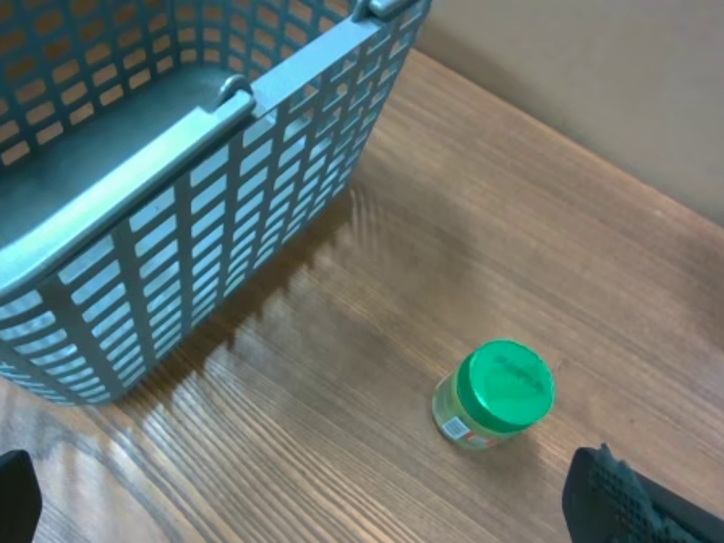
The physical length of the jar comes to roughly 0.10 m.
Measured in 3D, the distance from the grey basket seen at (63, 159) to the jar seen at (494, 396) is 0.44 m.
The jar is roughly 0.06 m across.
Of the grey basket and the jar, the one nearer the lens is the jar.
